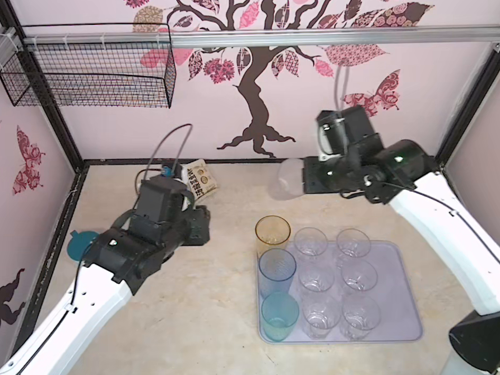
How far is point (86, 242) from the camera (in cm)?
95.8
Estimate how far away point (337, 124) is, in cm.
56.6
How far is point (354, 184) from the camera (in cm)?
58.1
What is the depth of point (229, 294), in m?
0.950
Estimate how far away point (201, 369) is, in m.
0.843
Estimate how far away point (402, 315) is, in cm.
90.4
